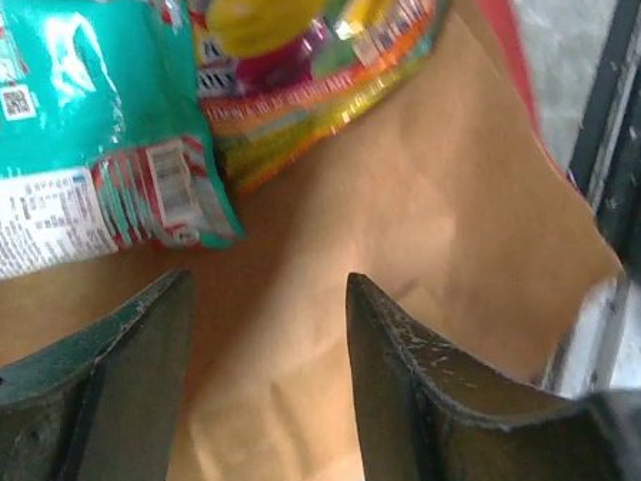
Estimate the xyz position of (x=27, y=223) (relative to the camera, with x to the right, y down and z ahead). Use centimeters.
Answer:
(-11.9, -0.7, 22.0)

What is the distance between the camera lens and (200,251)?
0.820 feet

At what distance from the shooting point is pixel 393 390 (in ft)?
0.31

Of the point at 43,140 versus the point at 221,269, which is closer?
the point at 43,140

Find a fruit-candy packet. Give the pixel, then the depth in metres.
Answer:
(293, 17), 0.213 metres

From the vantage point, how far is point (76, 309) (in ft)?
0.80

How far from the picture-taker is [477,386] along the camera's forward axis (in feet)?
0.26

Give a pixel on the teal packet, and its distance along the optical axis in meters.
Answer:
(6, 161), 0.213 meters

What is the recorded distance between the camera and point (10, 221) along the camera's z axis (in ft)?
0.72

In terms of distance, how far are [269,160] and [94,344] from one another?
15.6cm

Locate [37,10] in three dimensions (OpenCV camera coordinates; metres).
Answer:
(-0.105, -0.085, 0.198)

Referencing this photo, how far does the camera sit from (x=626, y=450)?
0.113 feet

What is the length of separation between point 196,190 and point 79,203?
0.05m

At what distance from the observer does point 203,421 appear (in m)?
0.25

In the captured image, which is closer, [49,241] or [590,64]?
[49,241]

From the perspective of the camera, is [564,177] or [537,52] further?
[537,52]

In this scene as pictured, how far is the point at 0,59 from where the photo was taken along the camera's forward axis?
0.20 metres

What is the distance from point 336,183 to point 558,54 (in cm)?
13.5

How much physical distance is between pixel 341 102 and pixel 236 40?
0.05 m
